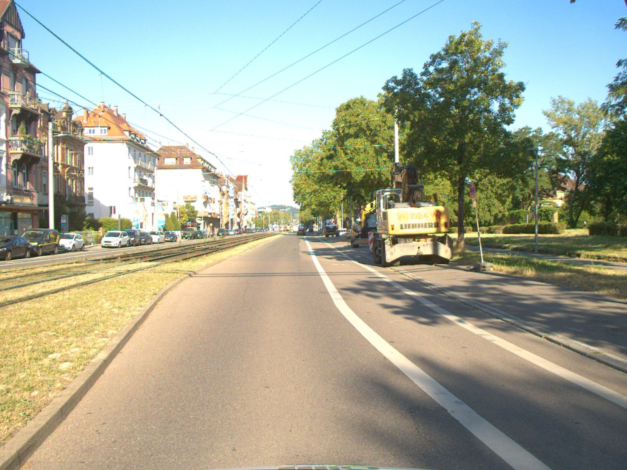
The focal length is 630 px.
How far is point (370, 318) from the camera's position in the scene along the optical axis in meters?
11.5

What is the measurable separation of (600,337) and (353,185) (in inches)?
2164

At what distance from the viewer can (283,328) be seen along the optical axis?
33.6 feet

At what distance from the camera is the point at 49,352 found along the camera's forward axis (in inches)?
279

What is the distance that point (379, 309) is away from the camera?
12.9 meters

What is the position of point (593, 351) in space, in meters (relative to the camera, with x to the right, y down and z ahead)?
(3.68, 1.47, 8.44)

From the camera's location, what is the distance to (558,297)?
13879mm

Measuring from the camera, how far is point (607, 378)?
275 inches

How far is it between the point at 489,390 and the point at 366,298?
28.1ft

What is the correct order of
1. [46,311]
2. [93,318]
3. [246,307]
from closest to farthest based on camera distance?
[93,318] < [46,311] < [246,307]

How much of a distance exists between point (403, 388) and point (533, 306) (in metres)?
7.57

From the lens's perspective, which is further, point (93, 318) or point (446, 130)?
point (446, 130)

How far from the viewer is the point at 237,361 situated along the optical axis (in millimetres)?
7497

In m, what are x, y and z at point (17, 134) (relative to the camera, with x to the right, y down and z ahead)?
(-24.59, -7.97, 51.80)

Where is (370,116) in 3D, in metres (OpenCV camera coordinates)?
(5.16, -10.37, 57.96)

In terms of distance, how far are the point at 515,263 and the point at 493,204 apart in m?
57.7

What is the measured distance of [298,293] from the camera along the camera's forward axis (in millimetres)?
15697

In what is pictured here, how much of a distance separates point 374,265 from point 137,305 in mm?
17678

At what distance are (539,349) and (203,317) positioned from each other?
5698mm

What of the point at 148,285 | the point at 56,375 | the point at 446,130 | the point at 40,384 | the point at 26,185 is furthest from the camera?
the point at 26,185

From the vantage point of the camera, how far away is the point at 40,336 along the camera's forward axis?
8.06 meters

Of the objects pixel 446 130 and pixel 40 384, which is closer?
pixel 40 384

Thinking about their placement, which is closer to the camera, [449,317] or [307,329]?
[307,329]
